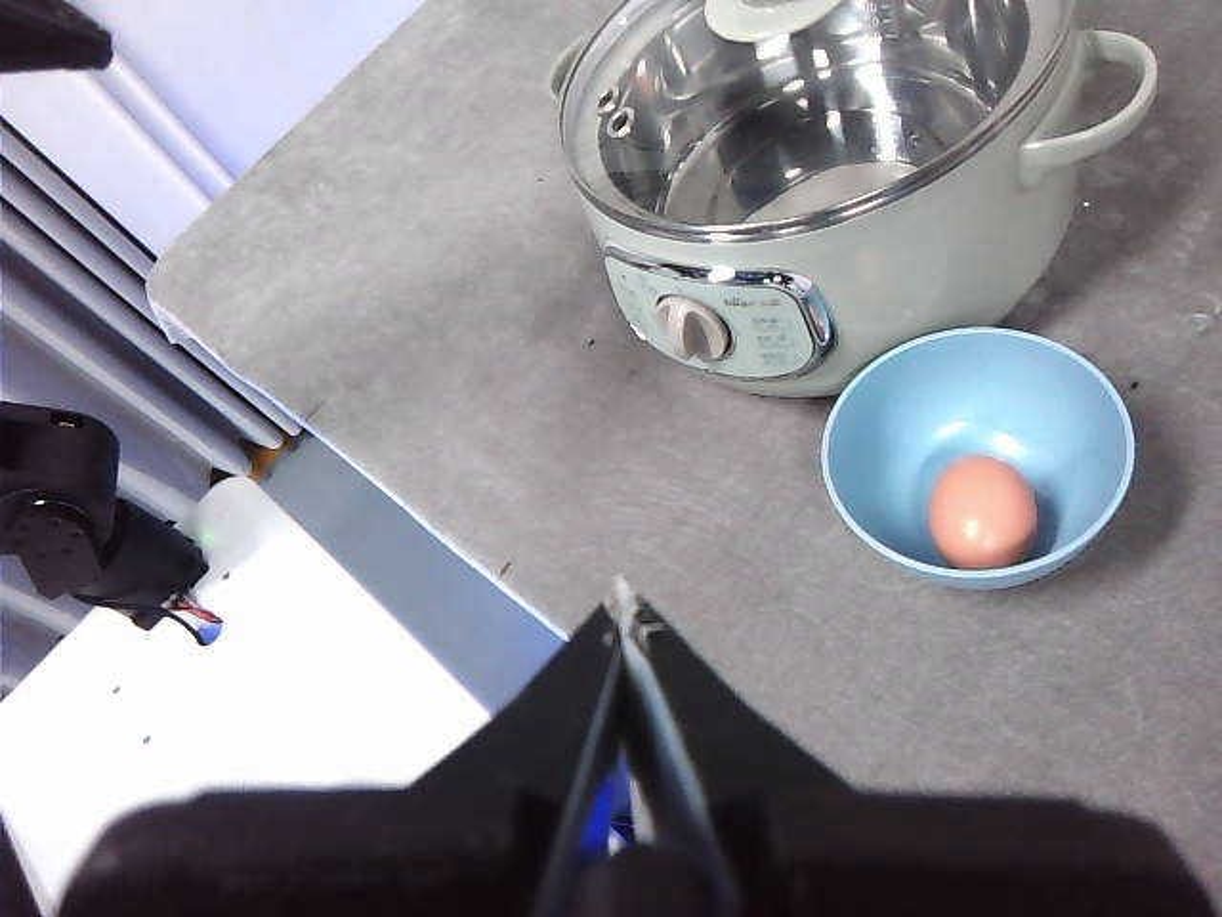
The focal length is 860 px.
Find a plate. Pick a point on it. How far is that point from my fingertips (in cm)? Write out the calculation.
Where the fingertips would meet: pixel (625, 622), depth ≈ 13.4 cm
Plate: pixel (898, 430), depth ≈ 40.7 cm
Ahead = object depth − fingertip depth = 40.7 − 13.4 = 27.3 cm
Right of the fingertips ≈ 12.9 cm
Down from the fingertips ≈ -3.8 cm
Distance = √(ahead² + right² + down²) = √(27.3² + 12.9² + (-3.8)²) = 30.4 cm
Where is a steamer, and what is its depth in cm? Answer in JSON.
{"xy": [879, 251], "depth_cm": 35.6}
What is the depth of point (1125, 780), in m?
0.33
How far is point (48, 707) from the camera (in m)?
0.56
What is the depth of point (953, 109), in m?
0.45
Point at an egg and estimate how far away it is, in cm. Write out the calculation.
Position in the image: (984, 509)
Edge pixels: (983, 455), (983, 568)
Size in the image = 568 − 455 = 113 px
True size ≈ 5.1 cm
Distance = focal length × true size ÷ size in the image = 860 × 5.1 ÷ 113 = 38.8 cm
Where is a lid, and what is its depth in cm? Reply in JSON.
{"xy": [812, 98], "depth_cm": 48.7}
